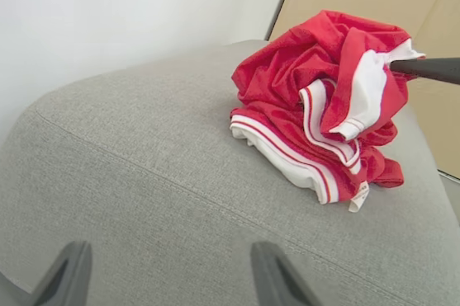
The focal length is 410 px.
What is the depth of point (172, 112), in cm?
45.1
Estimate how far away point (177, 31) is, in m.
0.915
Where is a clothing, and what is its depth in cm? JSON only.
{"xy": [320, 89], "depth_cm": 37.1}
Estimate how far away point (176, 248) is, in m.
0.383
